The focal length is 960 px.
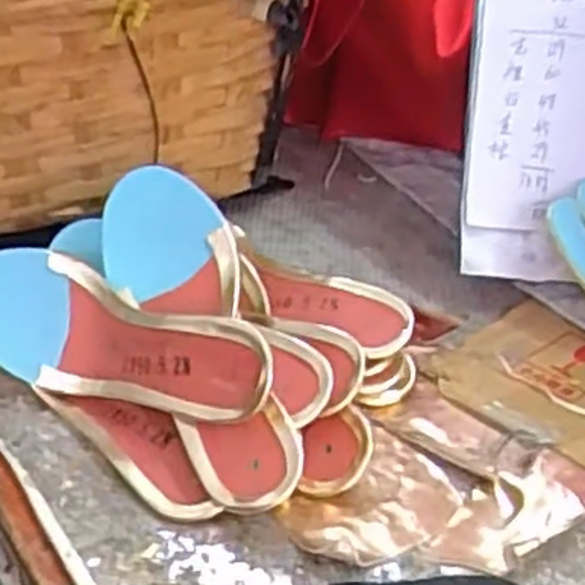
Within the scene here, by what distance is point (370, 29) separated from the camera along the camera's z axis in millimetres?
795

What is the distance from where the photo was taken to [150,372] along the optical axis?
48.9cm

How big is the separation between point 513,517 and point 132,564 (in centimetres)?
17.8

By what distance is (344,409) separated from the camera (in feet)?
1.565

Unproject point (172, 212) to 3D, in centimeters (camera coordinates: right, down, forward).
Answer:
(-6.5, -4.3, 52.6)

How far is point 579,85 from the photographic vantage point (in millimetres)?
585

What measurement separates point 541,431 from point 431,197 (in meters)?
0.285

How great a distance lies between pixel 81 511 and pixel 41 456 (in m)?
0.052

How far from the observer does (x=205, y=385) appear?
464 mm

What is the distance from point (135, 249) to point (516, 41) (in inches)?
10.21

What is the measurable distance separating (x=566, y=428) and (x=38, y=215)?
1.145 feet

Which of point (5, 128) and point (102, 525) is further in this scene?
point (5, 128)

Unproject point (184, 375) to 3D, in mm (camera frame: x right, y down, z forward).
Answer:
(-53, 40, 471)

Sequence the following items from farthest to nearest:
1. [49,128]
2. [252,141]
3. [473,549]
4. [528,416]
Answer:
[252,141], [49,128], [528,416], [473,549]

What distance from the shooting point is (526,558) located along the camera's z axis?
0.423 m

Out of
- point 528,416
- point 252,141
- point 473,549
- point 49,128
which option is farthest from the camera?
point 252,141

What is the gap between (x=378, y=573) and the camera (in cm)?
42.6

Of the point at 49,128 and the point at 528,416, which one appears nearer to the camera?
the point at 528,416

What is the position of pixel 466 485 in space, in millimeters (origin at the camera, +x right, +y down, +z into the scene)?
(86, 96, 470)

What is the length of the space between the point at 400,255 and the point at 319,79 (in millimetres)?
245

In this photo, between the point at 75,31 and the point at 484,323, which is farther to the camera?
the point at 484,323

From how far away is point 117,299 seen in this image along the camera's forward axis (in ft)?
1.687

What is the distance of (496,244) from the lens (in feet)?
1.981
